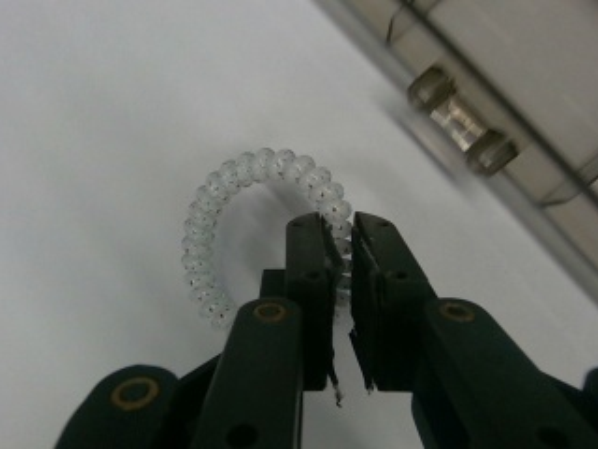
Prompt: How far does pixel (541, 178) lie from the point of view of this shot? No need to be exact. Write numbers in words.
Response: one hundred twenty millimetres

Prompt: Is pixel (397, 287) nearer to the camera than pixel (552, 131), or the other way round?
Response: pixel (397, 287)

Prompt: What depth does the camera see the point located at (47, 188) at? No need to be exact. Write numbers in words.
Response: one hundred forty-eight millimetres

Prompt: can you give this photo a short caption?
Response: black gripper reaching a clear coiled ring

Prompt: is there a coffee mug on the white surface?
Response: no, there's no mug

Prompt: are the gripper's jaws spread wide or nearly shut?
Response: the jaws are nearly shut, with just a narrow gap between them.

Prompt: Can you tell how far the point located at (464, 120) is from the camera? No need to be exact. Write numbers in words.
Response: one hundred sixteen millimetres

